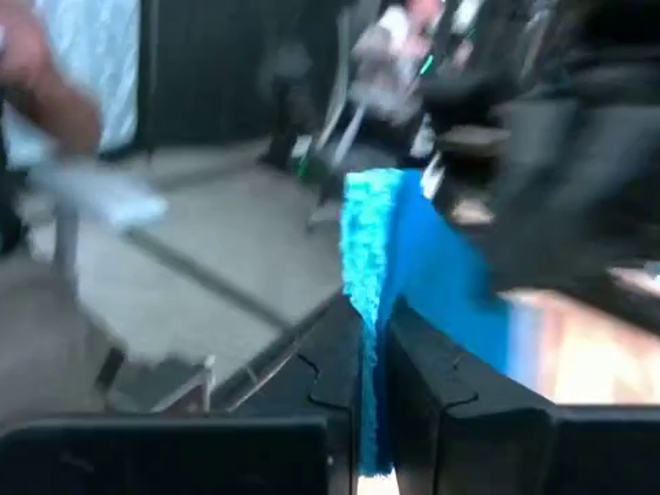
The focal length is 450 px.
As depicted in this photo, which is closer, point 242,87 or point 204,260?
point 204,260

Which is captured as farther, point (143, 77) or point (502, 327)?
point (143, 77)

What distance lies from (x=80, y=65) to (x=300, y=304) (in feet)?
4.723

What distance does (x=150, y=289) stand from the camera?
1.741 metres

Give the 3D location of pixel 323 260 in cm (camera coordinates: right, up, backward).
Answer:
(-3.1, -6.5, -224.3)

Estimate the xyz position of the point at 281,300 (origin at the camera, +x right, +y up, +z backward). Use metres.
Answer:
(-0.203, -0.219, -1.863)

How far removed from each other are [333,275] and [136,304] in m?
0.872

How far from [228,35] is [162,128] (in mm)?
646

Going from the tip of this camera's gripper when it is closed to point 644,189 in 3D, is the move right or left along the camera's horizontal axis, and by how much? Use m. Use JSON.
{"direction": "right", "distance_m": 0.094}

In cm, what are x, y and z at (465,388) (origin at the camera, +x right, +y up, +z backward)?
(1.9, -2.0, -6.3)

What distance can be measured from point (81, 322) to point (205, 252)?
1.511 metres

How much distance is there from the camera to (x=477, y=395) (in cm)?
6.1

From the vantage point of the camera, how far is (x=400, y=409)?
8.0 cm

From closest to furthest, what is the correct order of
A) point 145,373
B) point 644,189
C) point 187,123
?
point 644,189, point 145,373, point 187,123

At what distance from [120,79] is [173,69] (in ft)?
1.077

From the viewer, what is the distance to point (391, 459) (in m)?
0.090

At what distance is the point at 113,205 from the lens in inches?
22.33

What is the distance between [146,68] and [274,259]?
3.911ft

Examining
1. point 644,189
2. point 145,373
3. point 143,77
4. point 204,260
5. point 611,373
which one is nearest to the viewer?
point 644,189

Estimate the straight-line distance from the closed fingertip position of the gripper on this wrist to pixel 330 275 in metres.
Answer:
2.014

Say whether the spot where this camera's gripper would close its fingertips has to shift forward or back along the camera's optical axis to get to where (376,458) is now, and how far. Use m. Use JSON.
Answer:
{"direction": "back", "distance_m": 0.021}

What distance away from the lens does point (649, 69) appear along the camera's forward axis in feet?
0.522

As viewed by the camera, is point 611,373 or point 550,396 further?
point 611,373

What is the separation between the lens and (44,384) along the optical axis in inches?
20.47

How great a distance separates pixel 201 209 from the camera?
2450 millimetres

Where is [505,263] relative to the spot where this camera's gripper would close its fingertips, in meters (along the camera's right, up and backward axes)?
(0.048, 0.013, -0.042)

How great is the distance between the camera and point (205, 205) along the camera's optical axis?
2516 mm
